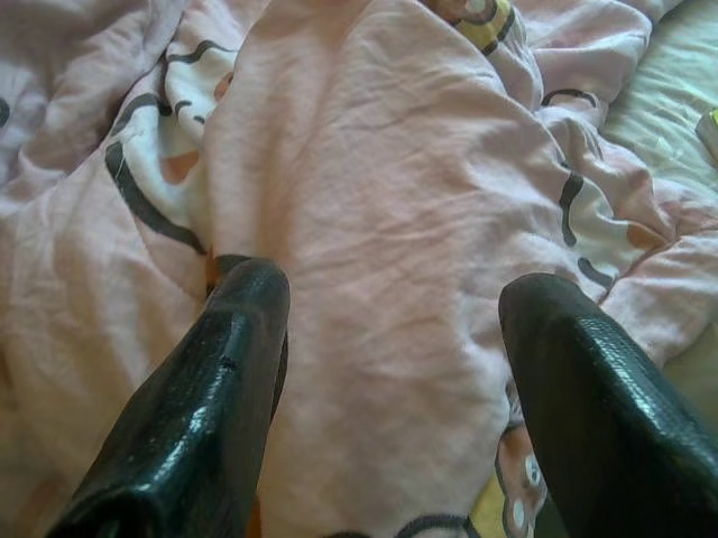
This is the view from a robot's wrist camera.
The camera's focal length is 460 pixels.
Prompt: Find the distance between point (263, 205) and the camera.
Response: around 21.7 cm

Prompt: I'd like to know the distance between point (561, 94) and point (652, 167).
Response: around 8.2 cm

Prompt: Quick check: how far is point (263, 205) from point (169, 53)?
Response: around 18.3 cm

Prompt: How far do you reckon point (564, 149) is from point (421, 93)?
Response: around 9.1 cm

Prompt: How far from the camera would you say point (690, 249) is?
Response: around 24.0 cm

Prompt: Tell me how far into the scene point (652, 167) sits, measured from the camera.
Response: around 31.0 cm

